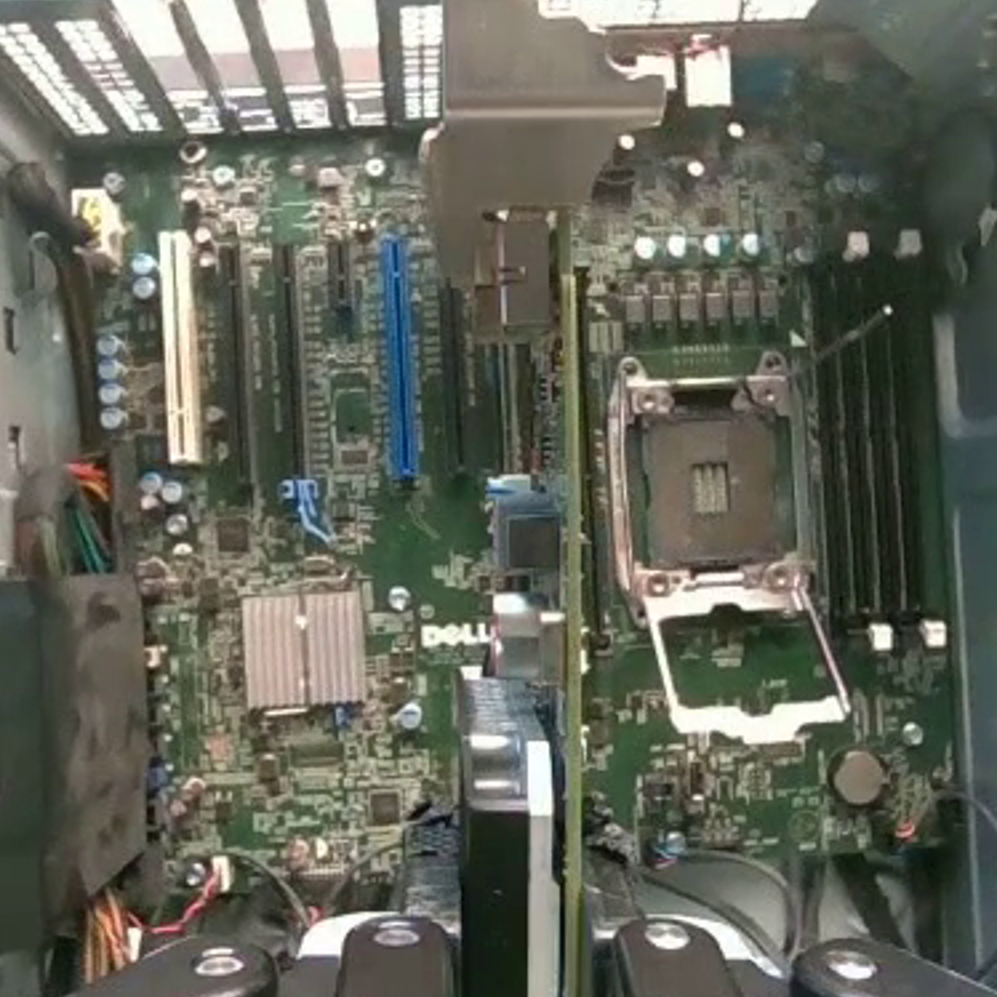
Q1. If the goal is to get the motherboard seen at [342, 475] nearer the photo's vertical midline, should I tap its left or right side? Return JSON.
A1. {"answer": "left"}

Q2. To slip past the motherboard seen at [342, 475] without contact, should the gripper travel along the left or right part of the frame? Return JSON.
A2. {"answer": "right"}

